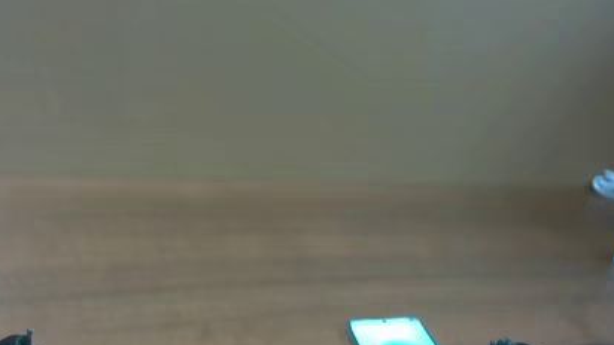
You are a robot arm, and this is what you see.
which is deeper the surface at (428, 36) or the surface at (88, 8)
The surface at (428, 36).

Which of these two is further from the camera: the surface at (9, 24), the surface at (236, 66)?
The surface at (236, 66).

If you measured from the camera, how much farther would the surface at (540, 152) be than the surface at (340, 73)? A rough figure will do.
Around 17 cm.

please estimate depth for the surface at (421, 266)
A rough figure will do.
Around 54 cm.

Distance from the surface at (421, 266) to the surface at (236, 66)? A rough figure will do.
Around 32 cm.

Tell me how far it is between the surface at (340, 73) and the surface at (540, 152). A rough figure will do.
Around 39 cm.

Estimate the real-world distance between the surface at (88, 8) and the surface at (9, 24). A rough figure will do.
Around 8 cm.

